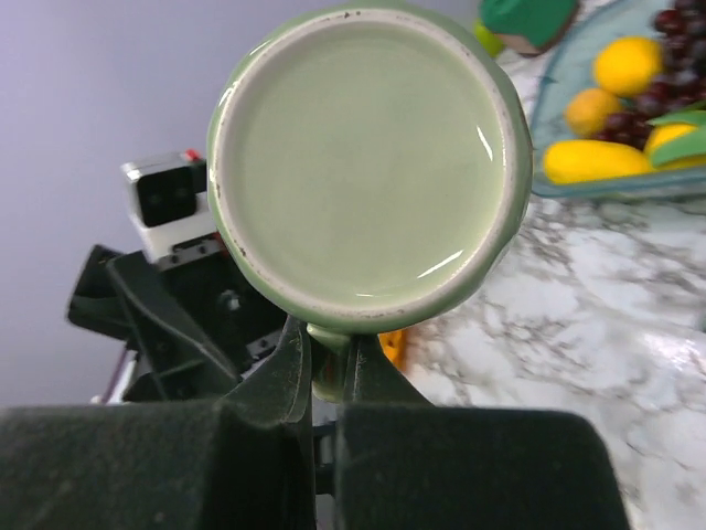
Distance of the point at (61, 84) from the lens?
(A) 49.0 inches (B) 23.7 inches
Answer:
(B)
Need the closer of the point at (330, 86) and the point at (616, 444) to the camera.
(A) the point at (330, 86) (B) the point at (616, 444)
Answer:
(A)
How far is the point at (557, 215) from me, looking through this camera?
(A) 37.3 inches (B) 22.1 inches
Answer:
(B)
